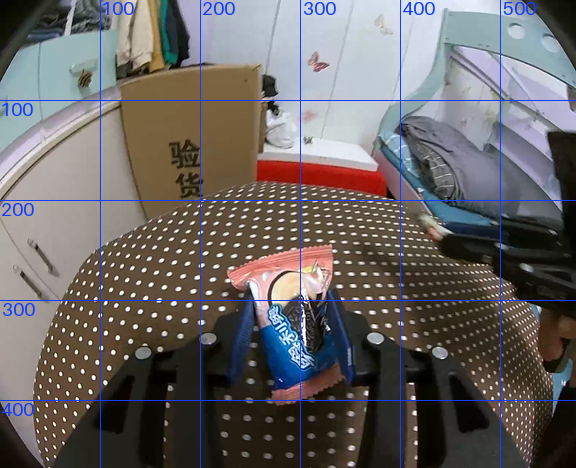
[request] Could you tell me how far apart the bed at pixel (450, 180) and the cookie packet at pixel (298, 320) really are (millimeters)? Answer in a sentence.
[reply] They're about 1100 millimetres apart.
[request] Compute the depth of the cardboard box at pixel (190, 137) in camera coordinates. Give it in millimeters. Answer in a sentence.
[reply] That's 575 millimetres.
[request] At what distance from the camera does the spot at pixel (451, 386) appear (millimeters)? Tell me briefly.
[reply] 47 millimetres.
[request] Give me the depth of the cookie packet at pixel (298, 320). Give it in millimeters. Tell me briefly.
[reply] 99 millimetres, roughly.
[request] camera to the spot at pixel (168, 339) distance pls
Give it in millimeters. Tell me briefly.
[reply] Somewhere near 116 millimetres.
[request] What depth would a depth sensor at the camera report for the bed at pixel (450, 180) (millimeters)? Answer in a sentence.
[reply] Its depth is about 824 millimetres.
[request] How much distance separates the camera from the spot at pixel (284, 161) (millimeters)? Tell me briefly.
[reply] Depth: 1096 millimetres.
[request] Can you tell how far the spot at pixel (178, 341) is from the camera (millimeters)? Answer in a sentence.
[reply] It's about 117 millimetres away.
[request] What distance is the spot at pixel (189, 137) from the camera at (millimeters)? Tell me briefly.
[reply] Somewhere near 574 millimetres.
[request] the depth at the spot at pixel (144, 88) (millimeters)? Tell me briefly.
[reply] Roughly 424 millimetres from the viewpoint.
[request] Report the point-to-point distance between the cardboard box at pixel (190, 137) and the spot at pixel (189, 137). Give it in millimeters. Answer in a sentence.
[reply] I get 4 millimetres.
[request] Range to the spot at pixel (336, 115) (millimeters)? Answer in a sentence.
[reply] I'd estimate 1219 millimetres.
